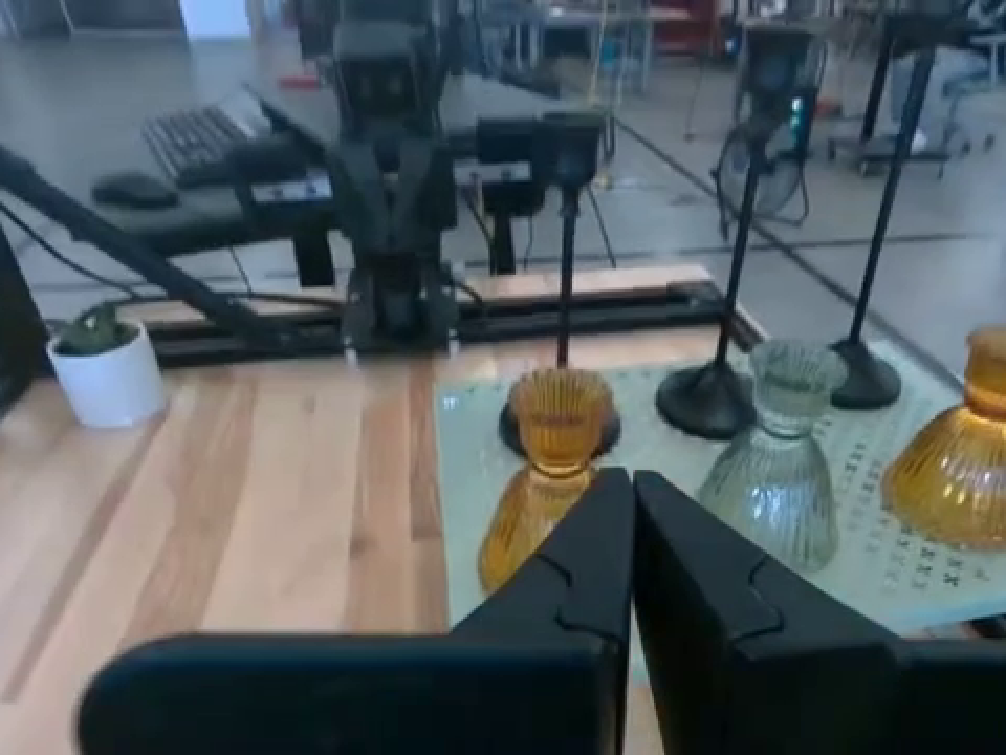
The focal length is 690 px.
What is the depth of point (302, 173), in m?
0.428
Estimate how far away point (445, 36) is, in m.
0.449
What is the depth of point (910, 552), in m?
0.311
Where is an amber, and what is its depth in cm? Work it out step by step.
Pixel: (958, 481)
Edges: (952, 543), (991, 328)
Apparent size = √((991 − 952)² + (543 − 328)²) = 219 px
Real size ≈ 9.9 cm
Distance from the camera = focal length × real size ÷ apparent size = 690 × 9.9 ÷ 219 = 31.2 cm
